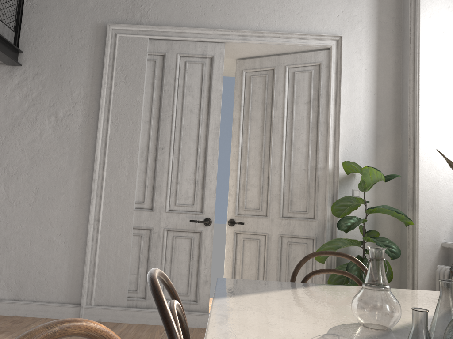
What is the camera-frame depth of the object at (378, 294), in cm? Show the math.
Edge pixels: (368, 247), (390, 329)
Real size parallel to the image plane ≈ 24.0 cm
Apparent size = √((390 - 368)² + (329 - 247)²) = 85 px
Focal length ≈ 390 px
Distance = focal length × real size / apparent size = 390 × 24.0 / 85 = 110.1 cm
